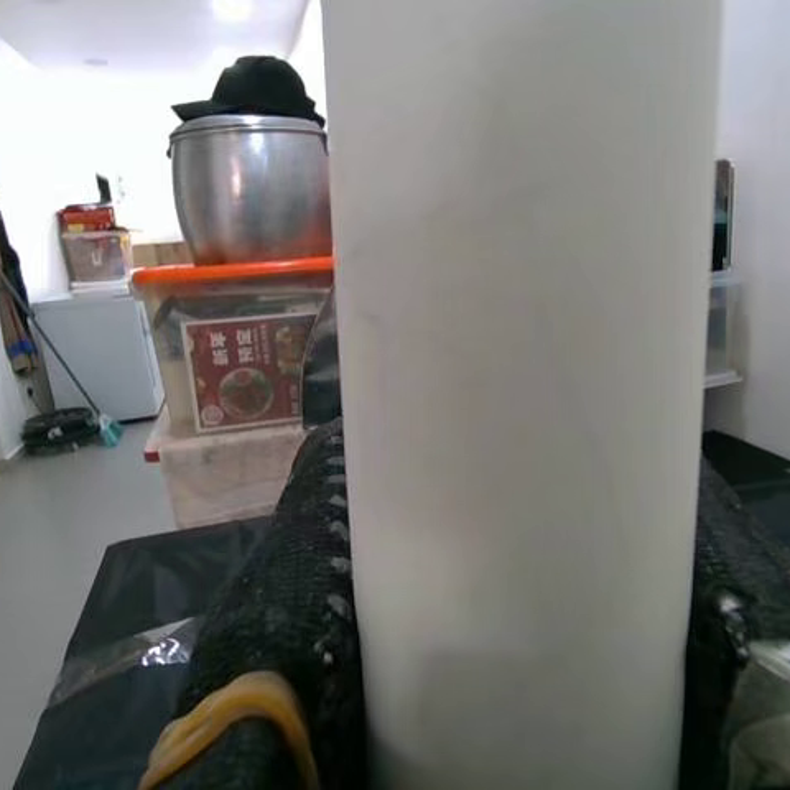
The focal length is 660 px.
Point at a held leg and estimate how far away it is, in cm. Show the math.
Pixel: (522, 397)
Edge pixels: (343, 395), (701, 395)
Apparent size = 701 - 343 = 358 px
Physical size: about 3.2 cm
Distance = focal length * physical size / apparent size = 660 * 3.2 / 358 = 5.9 cm
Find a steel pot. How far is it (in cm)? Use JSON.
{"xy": [246, 188], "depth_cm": 115.6}
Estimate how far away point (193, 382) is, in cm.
115.7
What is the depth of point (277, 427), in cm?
119.6
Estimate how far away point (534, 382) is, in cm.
5.4
